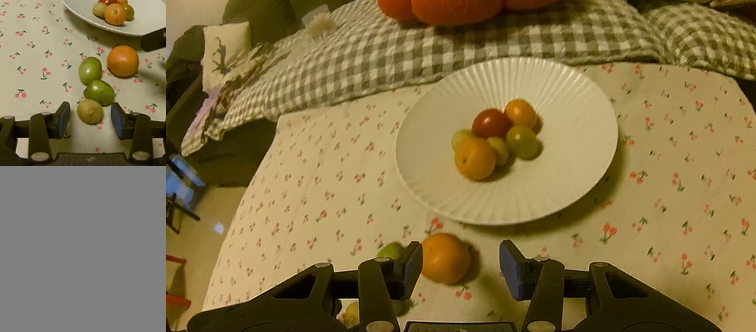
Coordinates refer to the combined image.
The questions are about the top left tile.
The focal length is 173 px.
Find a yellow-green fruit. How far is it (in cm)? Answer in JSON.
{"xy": [90, 111], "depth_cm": 16.2}
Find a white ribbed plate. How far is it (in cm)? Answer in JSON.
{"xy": [153, 19], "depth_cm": 30.4}
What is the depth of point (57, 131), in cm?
9.9
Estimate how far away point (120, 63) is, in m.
0.21
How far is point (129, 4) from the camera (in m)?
0.34
